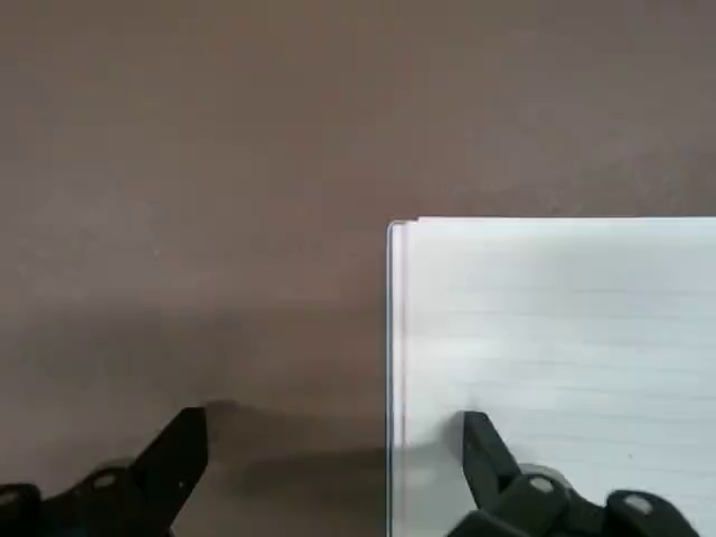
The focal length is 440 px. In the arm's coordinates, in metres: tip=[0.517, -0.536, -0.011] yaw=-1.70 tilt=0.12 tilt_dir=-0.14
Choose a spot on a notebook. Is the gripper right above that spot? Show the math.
Notebook: pixel (567, 329)
Going straight down, the gripper lands at: (337, 415)
Gap right in the picture ≈ 0.079 m
Gap up in the picture ≈ 0.031 m
Picture right, in the arm's axes = (cos(yaw), sin(yaw)) = (cos(-1.70), sin(-1.70)) = (-0.129, -0.992)
Picture up, in the arm's axes = (-sin(yaw), cos(yaw)) = (0.992, -0.129)
Move = gap right × picture right + gap up × picture up = 0.079 × (-0.129, -0.992) + 0.031 × (0.992, -0.129) = (0.021, -0.082) m
Target = tip + move = (0.517, -0.536) + (0.021, -0.082) = (0.538, -0.618) m
Length of the move = √(0.021² + (-0.082)²) = 0.085 m
Lined up (within 0.02 m)? 0.085 ≥ 0.02, so no
